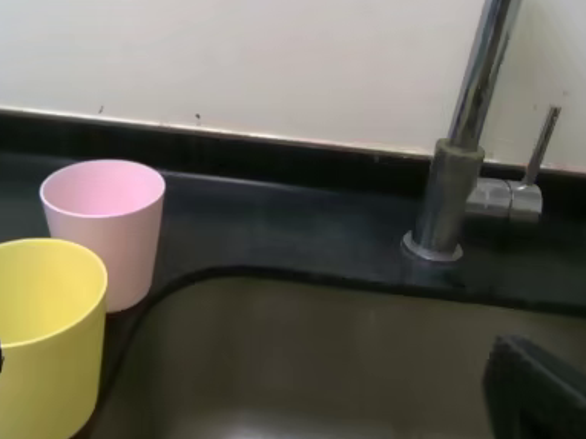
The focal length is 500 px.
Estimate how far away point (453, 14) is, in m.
0.45
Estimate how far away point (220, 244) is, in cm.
41.2
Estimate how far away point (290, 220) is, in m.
0.45
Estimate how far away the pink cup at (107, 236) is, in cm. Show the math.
Real size ≈ 6.2 cm
Edge pixels: (54, 236), (158, 236)
Apparent size = 158 − 54 = 104 px
Distance = focal length × real size ÷ apparent size = 500 × 6.2 ÷ 104 = 29.8 cm
